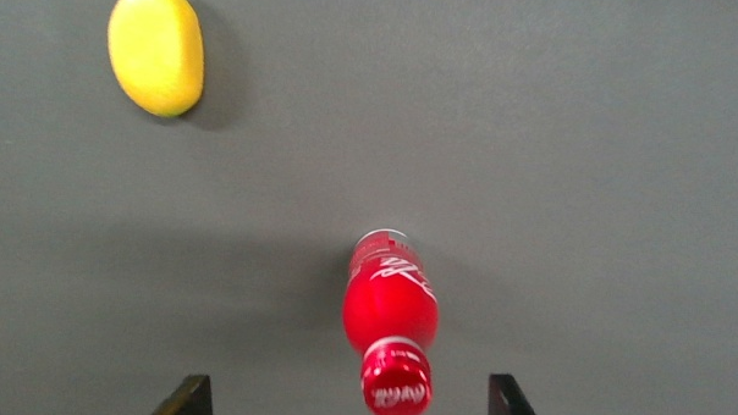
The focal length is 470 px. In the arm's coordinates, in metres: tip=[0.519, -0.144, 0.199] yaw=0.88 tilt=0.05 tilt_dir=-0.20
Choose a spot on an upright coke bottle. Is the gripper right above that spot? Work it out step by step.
Upright coke bottle: pixel (390, 316)
Where the gripper would land: (350, 312)
Offset right in the picture: about 0.017 m
Offset up in the picture: about 0.004 m
Picture right, in the arm's axes = (cos(yaw), sin(yaw)) = (cos(0.88), sin(0.88)) = (0.637, 0.771)
Picture up, in the arm's axes = (-sin(yaw), cos(yaw)) = (-0.771, 0.637)
Move = offset right * picture right + offset up * picture up = 0.017 * (0.637, 0.771) + 0.004 * (-0.771, 0.637) = (0.008, 0.016) m
Goal = tip + move = (0.519, -0.144) + (0.008, 0.016) = (0.527, -0.128) m
Length of the move = sqrt(0.008^2 + 0.016^2) = 0.018 m
Lined up (within 0.02 m)? 0.018 < 0.02, so yes
